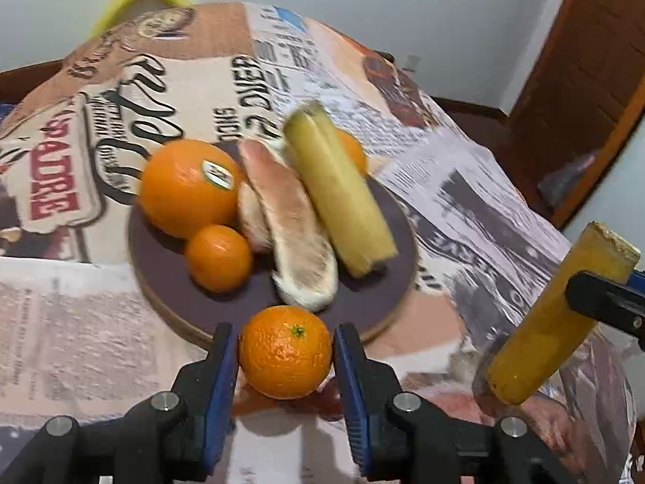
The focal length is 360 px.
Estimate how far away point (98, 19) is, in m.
1.036
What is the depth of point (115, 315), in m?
0.181
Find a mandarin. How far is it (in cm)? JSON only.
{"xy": [286, 353], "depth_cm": 11.0}
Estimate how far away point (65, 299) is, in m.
0.179
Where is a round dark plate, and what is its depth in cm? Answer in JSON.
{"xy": [364, 302], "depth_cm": 21.0}
